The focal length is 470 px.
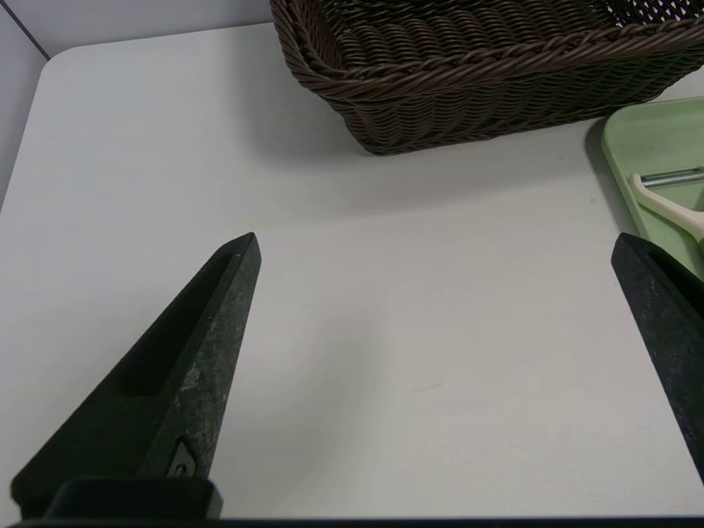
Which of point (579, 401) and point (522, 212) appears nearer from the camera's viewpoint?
point (579, 401)

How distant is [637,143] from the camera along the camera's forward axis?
1.048ft

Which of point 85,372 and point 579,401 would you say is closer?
point 579,401

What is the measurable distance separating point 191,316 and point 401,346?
199 mm

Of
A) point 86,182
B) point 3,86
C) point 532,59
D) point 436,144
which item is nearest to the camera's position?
point 532,59

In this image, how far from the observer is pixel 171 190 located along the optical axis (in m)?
0.350

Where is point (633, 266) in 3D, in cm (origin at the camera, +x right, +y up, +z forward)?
(6.6, -0.1, 10.4)

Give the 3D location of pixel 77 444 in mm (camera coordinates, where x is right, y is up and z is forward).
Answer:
(-37, -25, 68)

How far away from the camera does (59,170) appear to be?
1.216 ft

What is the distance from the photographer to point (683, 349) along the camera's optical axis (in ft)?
0.275

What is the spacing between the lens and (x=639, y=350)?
25.8 cm

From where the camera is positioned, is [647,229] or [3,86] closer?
[647,229]

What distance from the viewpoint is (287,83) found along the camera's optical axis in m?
0.387

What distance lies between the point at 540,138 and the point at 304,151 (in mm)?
174

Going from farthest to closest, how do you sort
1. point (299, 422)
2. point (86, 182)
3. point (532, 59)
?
1. point (86, 182)
2. point (299, 422)
3. point (532, 59)

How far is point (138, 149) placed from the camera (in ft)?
1.220

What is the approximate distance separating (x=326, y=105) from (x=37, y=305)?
9.47 inches

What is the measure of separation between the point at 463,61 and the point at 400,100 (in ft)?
0.125

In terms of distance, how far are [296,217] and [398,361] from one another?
0.122 meters

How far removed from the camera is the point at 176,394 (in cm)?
7.5

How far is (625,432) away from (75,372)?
31.5 cm

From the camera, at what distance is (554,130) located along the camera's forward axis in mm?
336

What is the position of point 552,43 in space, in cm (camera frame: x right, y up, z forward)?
(10.6, 11.6, 23.9)
